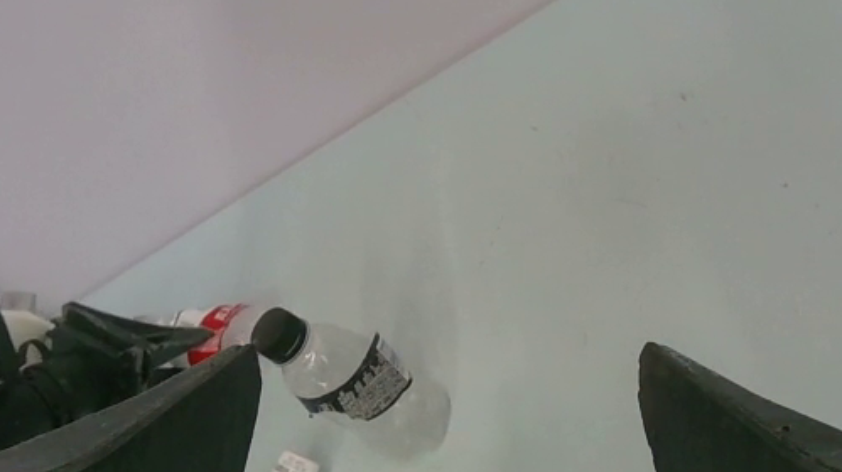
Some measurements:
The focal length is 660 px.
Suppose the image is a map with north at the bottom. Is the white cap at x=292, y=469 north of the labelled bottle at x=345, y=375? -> Yes
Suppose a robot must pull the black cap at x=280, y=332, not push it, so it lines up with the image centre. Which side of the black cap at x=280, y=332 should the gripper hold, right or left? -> Right
